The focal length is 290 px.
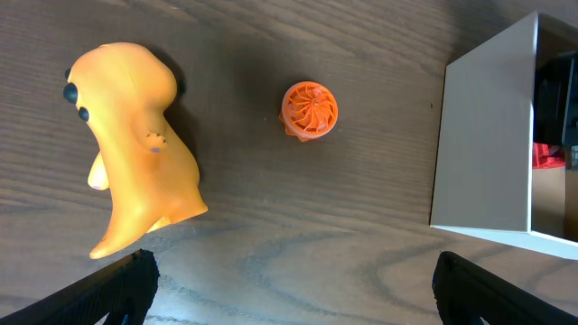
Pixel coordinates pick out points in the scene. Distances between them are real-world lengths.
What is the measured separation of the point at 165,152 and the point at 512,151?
249 mm

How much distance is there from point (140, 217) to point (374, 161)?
0.215 meters

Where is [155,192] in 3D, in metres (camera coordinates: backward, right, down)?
(-0.182, -0.084, 0.018)

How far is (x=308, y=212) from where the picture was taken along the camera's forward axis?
27.2 centimetres

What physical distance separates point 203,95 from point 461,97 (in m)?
0.252

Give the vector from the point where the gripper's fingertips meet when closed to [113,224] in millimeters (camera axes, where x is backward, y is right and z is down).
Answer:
(-90, -113, 5)

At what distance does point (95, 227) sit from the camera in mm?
227

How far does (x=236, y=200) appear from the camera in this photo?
258 mm

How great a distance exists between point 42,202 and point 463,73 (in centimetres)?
39.4

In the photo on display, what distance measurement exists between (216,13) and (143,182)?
18.5cm

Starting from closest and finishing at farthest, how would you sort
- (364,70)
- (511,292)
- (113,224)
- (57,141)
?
(511,292) → (113,224) → (57,141) → (364,70)

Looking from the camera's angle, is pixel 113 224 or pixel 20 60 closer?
pixel 113 224

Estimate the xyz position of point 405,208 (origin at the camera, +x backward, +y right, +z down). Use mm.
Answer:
(-298, 116, 46)

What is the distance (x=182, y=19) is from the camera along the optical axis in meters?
0.271

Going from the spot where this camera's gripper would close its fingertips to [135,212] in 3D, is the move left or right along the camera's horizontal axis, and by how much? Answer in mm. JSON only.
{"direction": "left", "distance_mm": 95}

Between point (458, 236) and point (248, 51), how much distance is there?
0.286 metres

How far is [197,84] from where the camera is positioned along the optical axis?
10.42 inches

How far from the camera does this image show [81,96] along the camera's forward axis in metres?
0.186

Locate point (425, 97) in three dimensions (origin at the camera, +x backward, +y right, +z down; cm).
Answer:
(-32.5, 14.9, -7.3)

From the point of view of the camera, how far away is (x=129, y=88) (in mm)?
196

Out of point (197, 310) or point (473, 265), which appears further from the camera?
point (197, 310)

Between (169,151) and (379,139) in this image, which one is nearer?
(169,151)

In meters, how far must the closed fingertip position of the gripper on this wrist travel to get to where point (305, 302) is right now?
0.187

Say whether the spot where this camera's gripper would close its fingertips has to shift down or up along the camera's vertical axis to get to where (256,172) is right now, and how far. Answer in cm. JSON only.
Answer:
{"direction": "up", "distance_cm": 2.5}

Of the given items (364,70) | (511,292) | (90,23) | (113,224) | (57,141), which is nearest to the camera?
(511,292)

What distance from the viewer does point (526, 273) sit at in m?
0.322

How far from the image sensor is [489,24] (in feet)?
1.204
